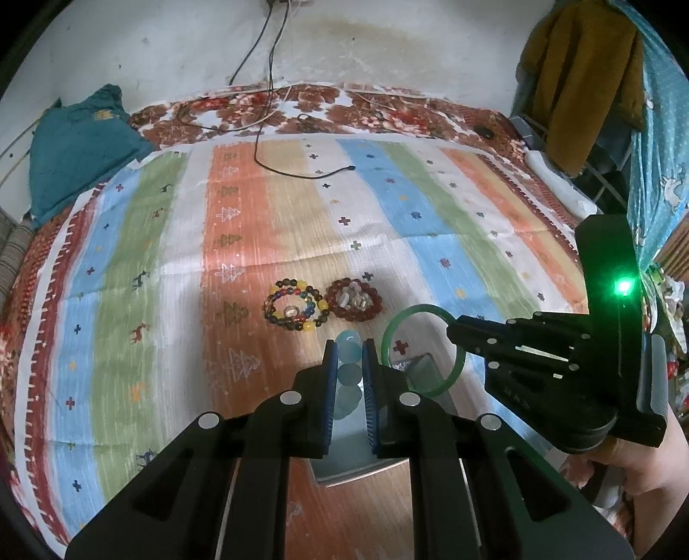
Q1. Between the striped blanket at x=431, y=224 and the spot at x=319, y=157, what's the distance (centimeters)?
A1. 29.6 cm

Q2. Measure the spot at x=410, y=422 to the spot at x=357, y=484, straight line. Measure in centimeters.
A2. 21.1 cm

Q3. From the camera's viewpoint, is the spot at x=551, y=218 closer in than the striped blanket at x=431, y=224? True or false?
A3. false

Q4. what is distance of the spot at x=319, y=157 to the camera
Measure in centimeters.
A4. 55.5 cm

